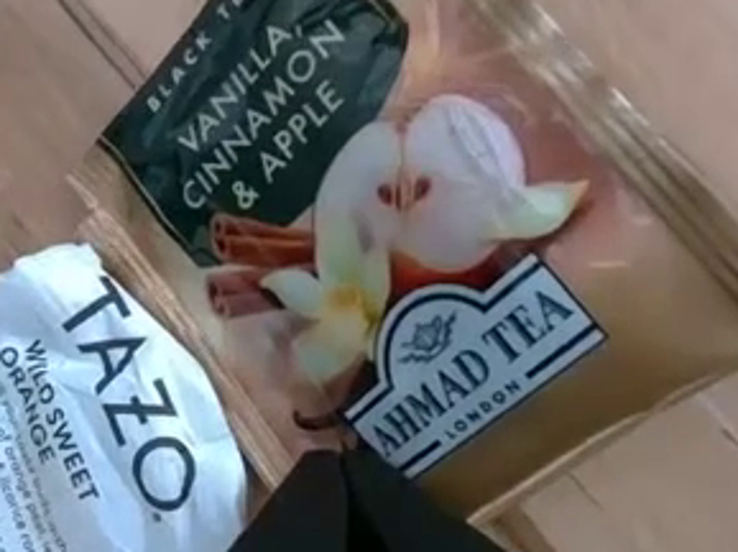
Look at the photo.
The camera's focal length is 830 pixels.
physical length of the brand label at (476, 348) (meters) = 0.032
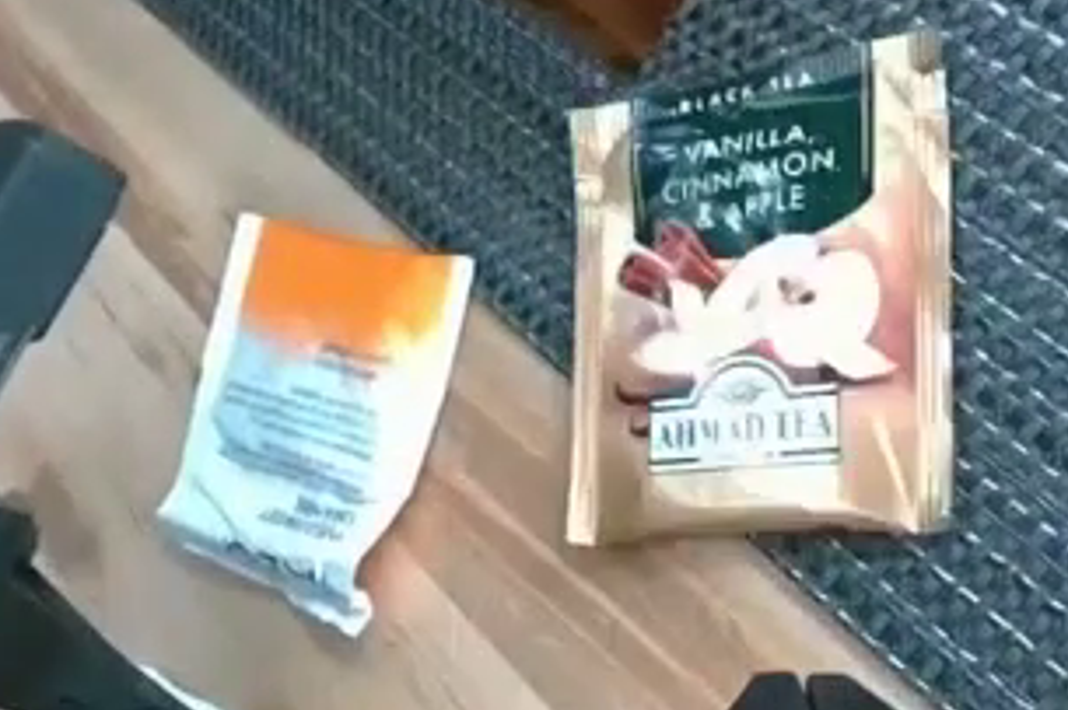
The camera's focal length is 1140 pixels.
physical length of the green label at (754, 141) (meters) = 0.041
